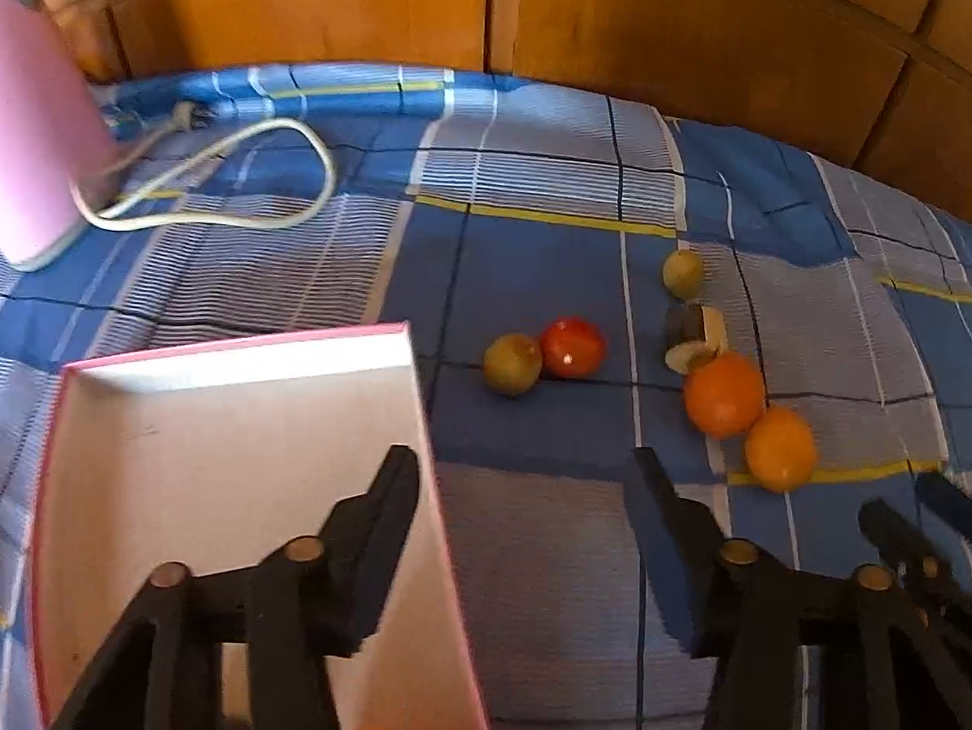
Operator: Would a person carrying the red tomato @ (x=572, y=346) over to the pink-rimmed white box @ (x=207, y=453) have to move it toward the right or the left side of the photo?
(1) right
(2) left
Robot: (2)
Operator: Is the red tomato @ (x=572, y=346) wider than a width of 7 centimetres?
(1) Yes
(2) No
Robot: (2)
